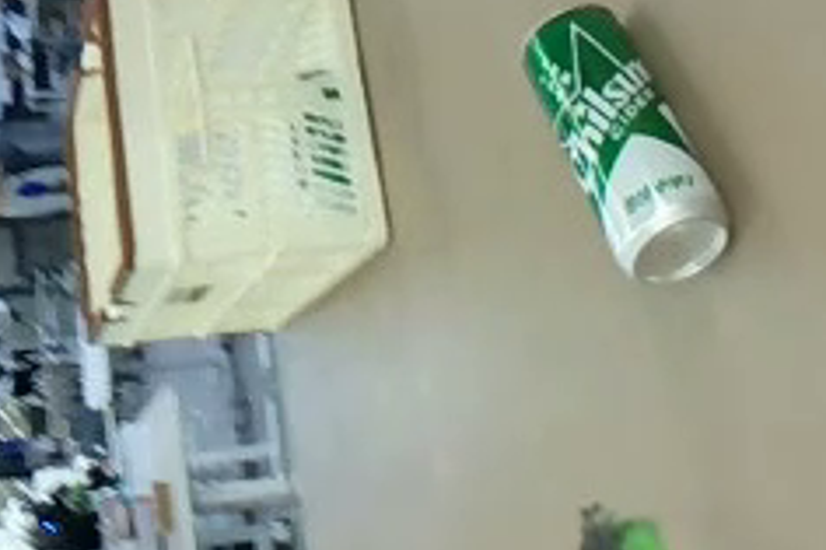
Set the gripper width for the can near (x=663, y=215): how wide is it? Round it. 5 centimetres
What is the depth value of the can near (x=663, y=215)? Round it. 51 centimetres
